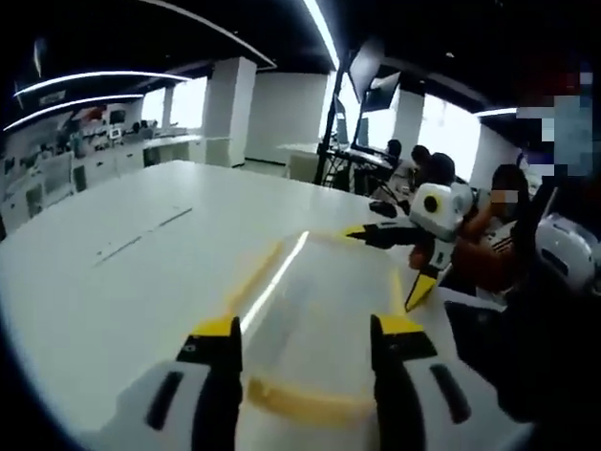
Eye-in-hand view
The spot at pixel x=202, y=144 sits nine feet from the camera.
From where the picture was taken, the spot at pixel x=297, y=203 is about two feet away.
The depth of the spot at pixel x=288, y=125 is fifteen feet.
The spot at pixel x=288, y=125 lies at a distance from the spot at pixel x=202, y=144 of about eight feet.
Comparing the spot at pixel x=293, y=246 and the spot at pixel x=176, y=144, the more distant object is the spot at pixel x=176, y=144.
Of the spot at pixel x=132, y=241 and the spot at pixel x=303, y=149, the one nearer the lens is the spot at pixel x=132, y=241.
